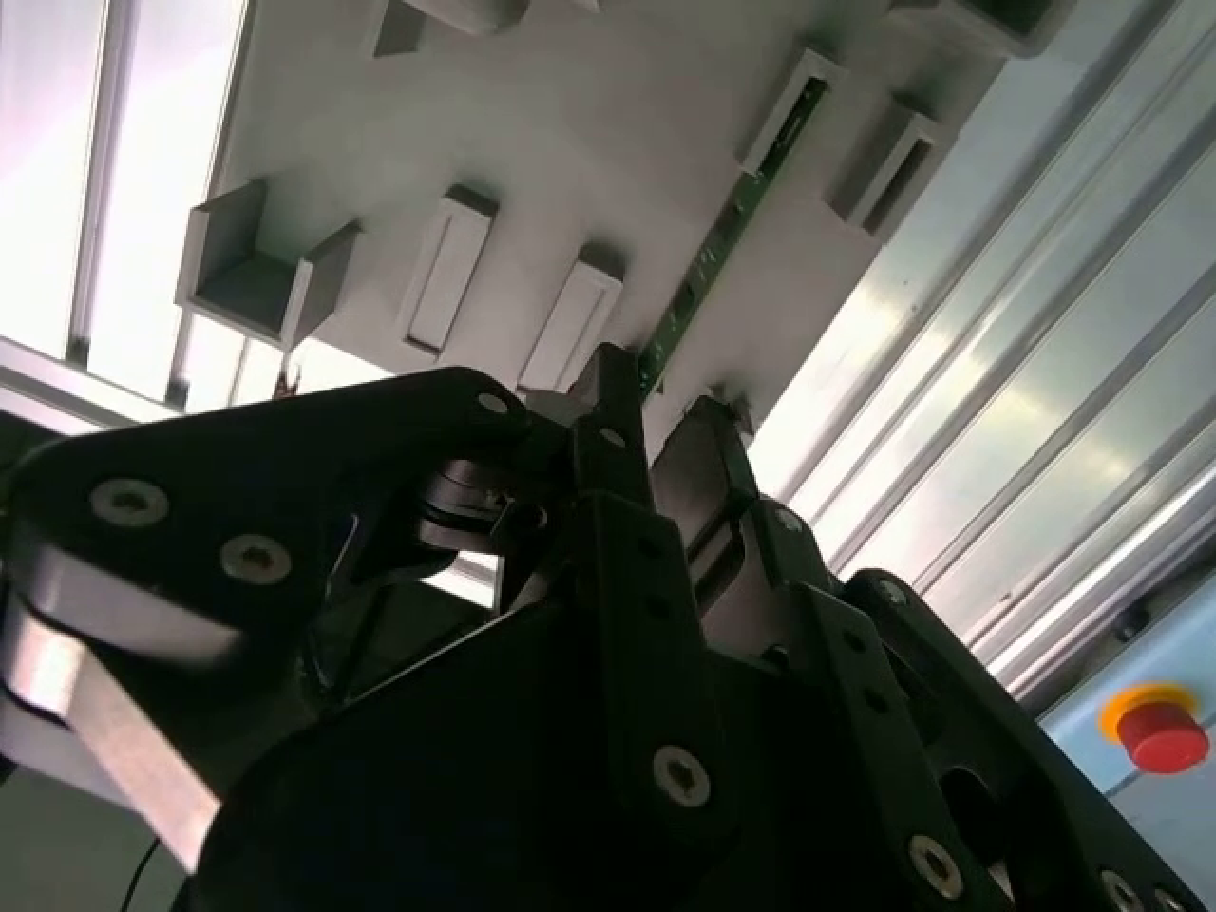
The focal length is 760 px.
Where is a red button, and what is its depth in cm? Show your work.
Location: (1163, 740)
Edges: (1131, 756), (1192, 720)
Size in the image = √((1192 − 1131)² + (756 − 720)²) = 71 px
Physical size ≈ 2.6 cm
Depth = focal length × physical size / size in the image = 760 × 2.6 / 71 = 27.8 cm
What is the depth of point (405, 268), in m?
0.26
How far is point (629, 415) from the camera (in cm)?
13.4
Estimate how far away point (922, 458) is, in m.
0.30
